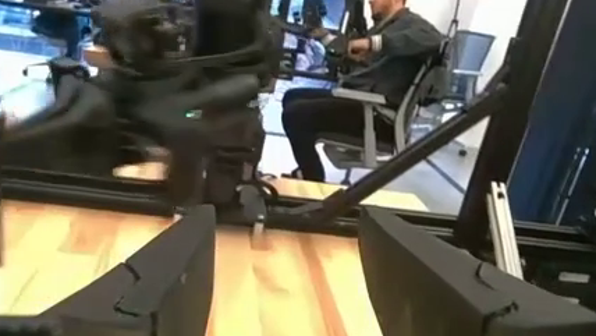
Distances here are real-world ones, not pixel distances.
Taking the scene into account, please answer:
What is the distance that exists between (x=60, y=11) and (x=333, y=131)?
2662 mm

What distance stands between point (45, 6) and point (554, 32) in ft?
12.70

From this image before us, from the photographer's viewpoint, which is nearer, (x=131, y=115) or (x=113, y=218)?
(x=131, y=115)

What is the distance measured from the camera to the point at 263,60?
35.9 cm

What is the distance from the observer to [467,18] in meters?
4.02

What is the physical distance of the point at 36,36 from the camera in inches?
141.21

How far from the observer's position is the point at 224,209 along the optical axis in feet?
1.97

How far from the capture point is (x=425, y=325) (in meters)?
0.08

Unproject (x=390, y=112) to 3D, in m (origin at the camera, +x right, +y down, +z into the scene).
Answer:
(0.449, -0.277, 2.279)

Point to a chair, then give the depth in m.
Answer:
[369, 96], 2.157 m

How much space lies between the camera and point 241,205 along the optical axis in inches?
24.01

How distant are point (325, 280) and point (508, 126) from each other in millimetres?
318

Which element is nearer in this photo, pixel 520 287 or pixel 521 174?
pixel 520 287

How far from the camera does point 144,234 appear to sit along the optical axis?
0.54 meters

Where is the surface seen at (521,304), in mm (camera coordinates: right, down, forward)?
(30, 19, 66)

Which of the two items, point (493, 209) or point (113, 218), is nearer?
point (113, 218)

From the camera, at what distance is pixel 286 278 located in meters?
0.52

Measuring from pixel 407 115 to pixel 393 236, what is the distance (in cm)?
228.8
